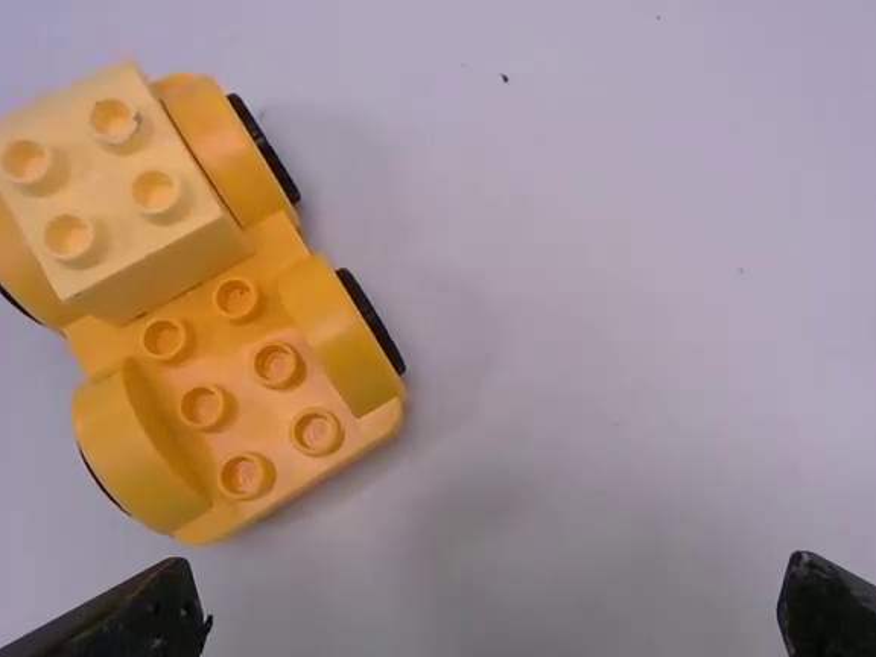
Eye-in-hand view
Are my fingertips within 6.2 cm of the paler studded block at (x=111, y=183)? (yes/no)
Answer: no
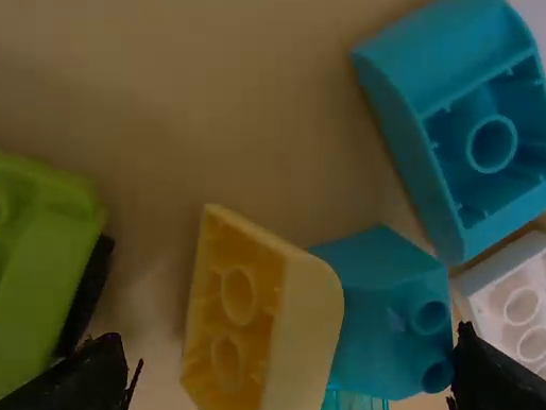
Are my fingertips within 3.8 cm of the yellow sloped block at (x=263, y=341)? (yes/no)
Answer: yes
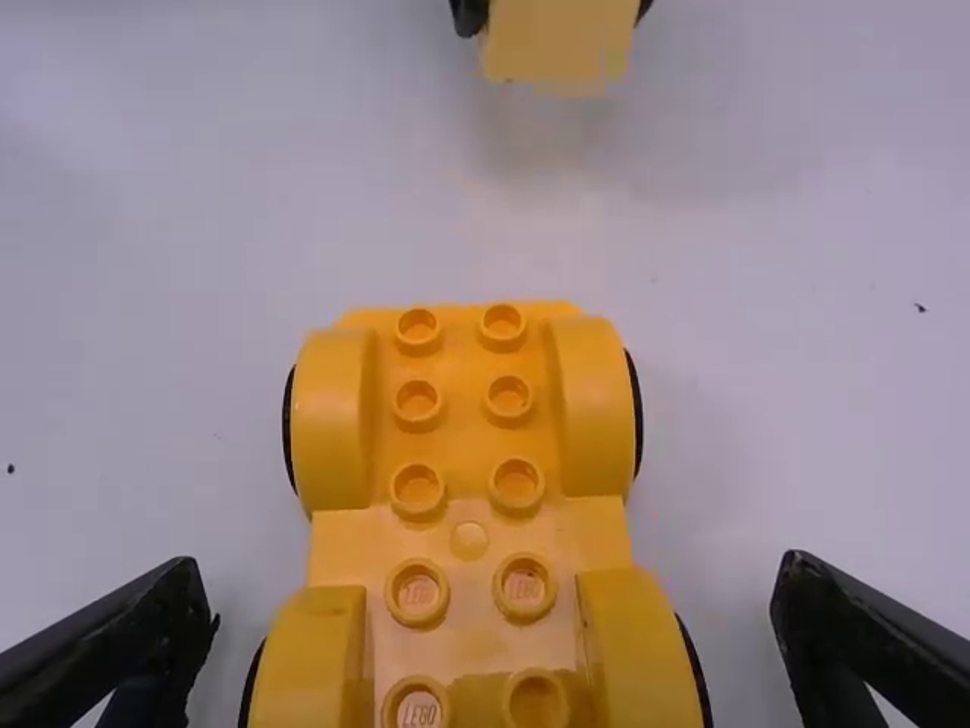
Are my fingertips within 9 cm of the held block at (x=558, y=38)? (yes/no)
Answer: no
